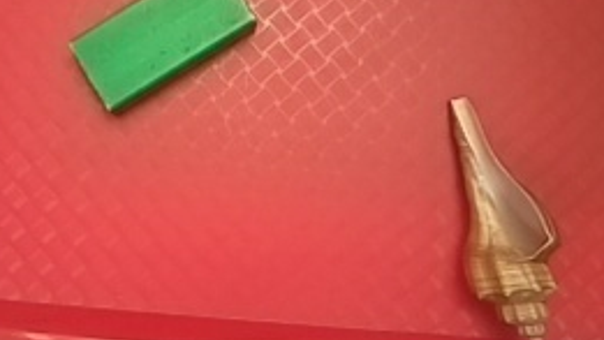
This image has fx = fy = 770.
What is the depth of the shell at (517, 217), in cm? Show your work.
True span ~ 2.6 cm
Opposite edges: (470, 222), (544, 215)
Span in the image = sqrt((544 - 470)**2 + (222 - 215)**2) = 74 px
Distance from the camera = focal length * true span / span in the image = 770 * 2.6 / 74 = 27.1 cm
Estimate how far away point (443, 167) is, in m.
0.28
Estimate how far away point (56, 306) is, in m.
0.28
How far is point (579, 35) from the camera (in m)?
0.29
